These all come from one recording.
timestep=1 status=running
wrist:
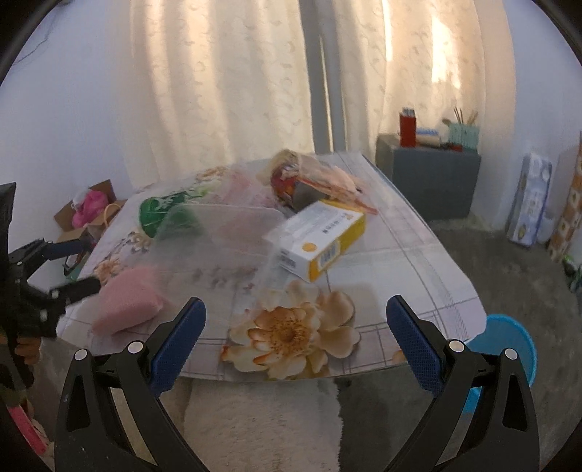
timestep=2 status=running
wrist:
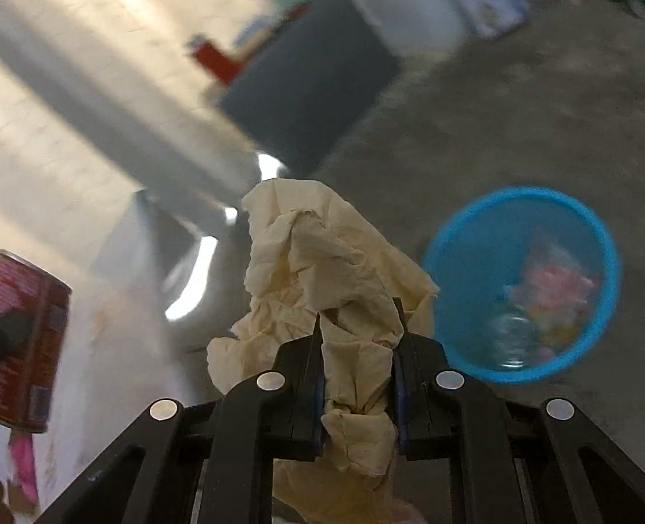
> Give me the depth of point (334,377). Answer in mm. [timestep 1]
That's 159 millimeters.
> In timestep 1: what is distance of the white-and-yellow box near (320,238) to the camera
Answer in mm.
About 256 millimeters.
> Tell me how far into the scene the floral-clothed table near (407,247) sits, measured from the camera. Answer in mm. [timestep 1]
It's roughly 267 millimeters from the lens.
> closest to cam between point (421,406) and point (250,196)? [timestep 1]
point (250,196)
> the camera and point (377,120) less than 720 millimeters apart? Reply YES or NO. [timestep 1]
NO
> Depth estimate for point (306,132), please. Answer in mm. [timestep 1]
1132 millimeters.
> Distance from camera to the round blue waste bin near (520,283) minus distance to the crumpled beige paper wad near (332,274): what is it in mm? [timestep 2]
About 363 millimeters further away.
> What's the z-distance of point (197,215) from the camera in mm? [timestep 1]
The depth is 304 millimeters.
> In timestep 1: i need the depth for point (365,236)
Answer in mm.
The camera is 296 millimeters from point (365,236).
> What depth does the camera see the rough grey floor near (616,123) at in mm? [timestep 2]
It's 520 millimeters away.
